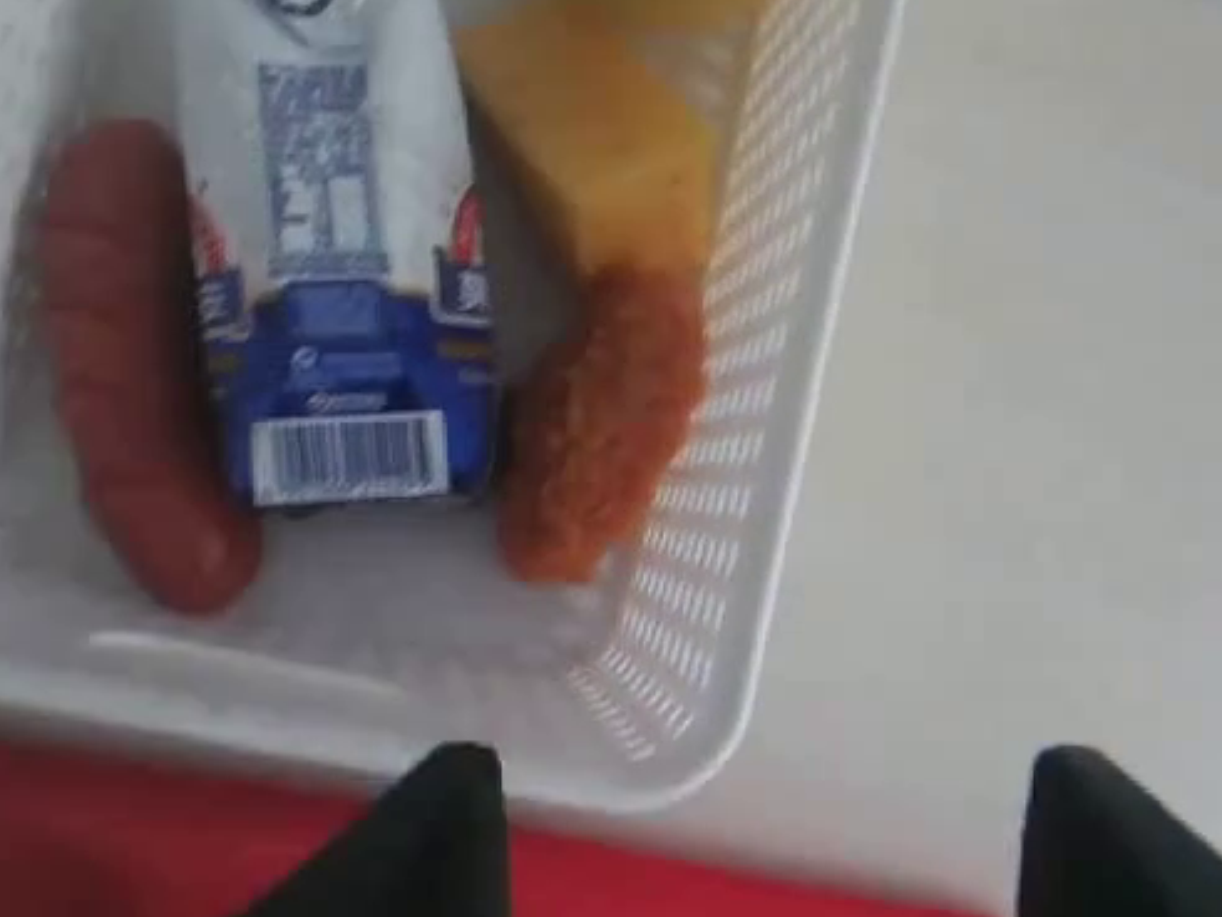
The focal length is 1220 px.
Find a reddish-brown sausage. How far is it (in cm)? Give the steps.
Position in the image: (115, 232)
Opposite edges: (86, 132), (191, 613)
Apparent size = sqrt((191 - 86)**2 + (613 - 132)**2) = 492 px
True size ~ 9.0 cm
Distance = focal length * true size / apparent size = 1220 * 9.0 / 492 = 22.3 cm
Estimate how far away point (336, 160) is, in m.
0.21
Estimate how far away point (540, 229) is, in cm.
25.6
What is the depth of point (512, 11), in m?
0.25
